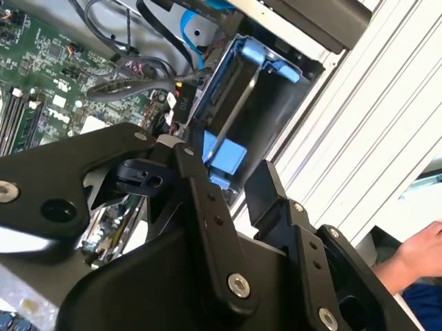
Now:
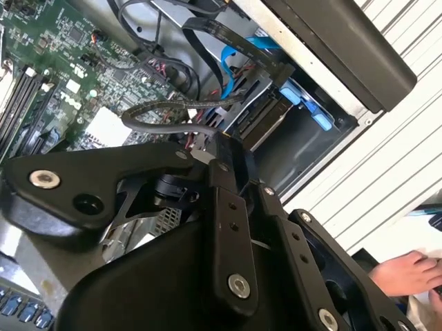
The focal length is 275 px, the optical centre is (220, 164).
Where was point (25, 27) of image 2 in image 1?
[7, 53]
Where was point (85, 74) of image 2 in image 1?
[68, 88]
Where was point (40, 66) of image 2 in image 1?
[26, 87]
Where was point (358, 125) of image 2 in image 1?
[324, 69]
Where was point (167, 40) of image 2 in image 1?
[141, 42]
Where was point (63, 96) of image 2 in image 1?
[52, 112]
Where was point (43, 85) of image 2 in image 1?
[30, 102]
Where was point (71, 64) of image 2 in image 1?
[54, 80]
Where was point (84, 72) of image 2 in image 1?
[68, 86]
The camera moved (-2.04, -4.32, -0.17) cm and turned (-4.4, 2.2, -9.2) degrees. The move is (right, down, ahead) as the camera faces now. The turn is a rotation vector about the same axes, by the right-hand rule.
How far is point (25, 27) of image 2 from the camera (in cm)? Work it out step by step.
In image 1: (7, 53)
Lens distortion: small
Without the rotation = (7, 53) rotated by (4.4, -2.2, 9.2) degrees = (4, -13)
Parallax in y = -13 - 27 = -40 px
Pixels from centre = -13 - 164 = -177 px
Depth = (focal length * move down - pixels from centre * move ahead) / parallax = (275 * (-4.32) - (-177) * (-0.17)) / (-40) = (-1188 - 30.09) / (-40) = -1218.09 / (-40) = 30.5 cm
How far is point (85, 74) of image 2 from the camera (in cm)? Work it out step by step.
In image 1: (68, 88)
Lens distortion: small
Without the rotation = (68, 88) rotated by (4.4, -2.2, 9.2) degrees = (66, 37)
Parallax in y = 37 - 74 = -37 px
Pixels from centre = 37 - 164 = -127 px
Depth = (focal length * move down - pixels from centre * move ahead) / parallax = (275 * (-4.32) - (-127) * (-0.17)) / (-37) = (-1188 - 21.59) / (-37) = -1209.59 / (-37) = 32.7 cm
